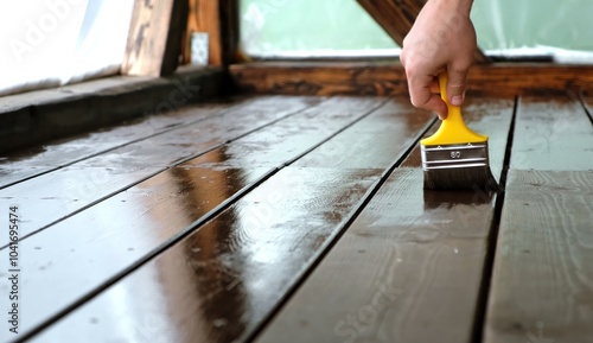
Input: What depth does the camera see the metal ferrule on brush at pixel [454, 156] at? (in m)
Output: It's roughly 1.75 m from the lens.
Input: How far from the camera would you say the brush bristles at pixel [461, 179] is? (in m)
Output: The camera is 1.77 m from the brush bristles at pixel [461, 179].
Input: which one closer to camera, the yellow brush handle at pixel [452, 124] or the point at [268, 256]?
Output: Looks like the point at [268, 256].
Input: The paint brush at pixel [456, 153] — depth? (in m)
Output: About 1.75 m from the camera.
Input: From the point at [268, 256], how far is the yellow brush handle at pixel [452, 124]? (in m)
Output: Looks like 0.37 m.
Input: the depth at the point at [485, 235]? (in m)
Output: Roughly 1.56 m from the viewpoint.
Input: Camera distance of the point at [586, 232]? (in m)
Output: Close to 1.56 m.
